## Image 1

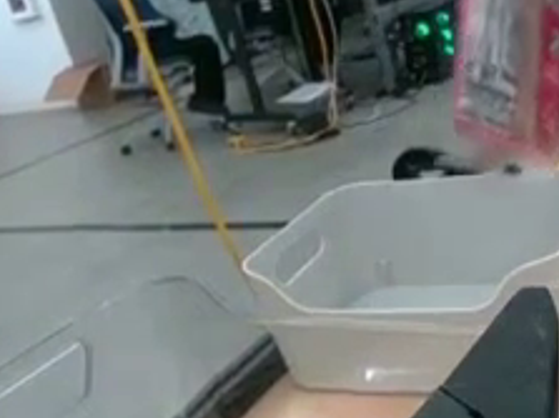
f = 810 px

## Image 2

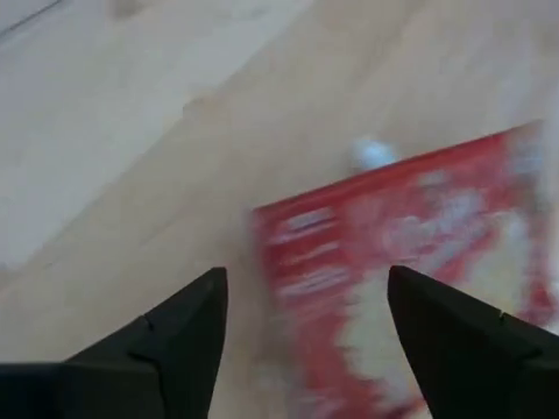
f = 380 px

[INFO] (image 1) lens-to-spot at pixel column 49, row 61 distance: 20 ft.
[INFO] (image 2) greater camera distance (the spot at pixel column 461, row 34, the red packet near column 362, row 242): The spot at pixel column 461, row 34.
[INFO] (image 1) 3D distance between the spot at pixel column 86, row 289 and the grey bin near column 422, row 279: 9 ft.
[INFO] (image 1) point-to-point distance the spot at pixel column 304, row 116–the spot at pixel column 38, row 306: 6 ft.
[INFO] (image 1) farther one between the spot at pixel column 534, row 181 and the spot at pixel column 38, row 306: The spot at pixel column 38, row 306.
